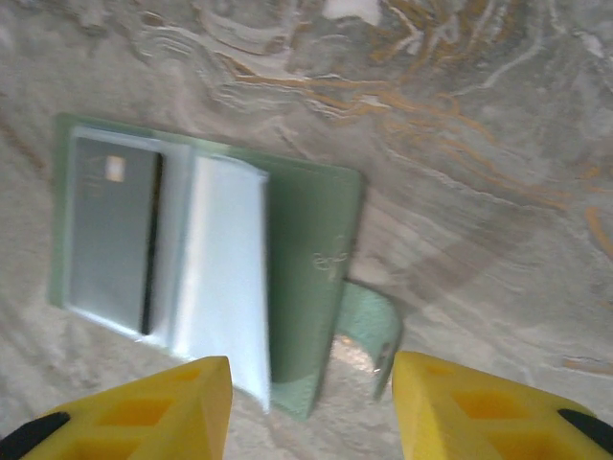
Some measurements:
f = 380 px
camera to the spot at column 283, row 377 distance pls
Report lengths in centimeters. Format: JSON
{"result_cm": 16.1}

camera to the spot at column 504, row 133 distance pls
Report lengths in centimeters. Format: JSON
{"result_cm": 12.0}

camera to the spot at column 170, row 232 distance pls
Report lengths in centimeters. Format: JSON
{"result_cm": 16.5}

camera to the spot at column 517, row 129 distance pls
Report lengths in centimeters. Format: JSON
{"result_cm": 11.9}

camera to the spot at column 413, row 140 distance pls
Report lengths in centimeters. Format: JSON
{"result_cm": 13.1}

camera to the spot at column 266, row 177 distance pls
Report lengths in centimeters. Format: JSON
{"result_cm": 15.4}

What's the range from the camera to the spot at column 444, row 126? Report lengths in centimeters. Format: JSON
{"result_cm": 12.7}

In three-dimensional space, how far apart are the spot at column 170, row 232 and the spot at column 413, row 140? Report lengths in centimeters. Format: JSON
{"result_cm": 10.9}

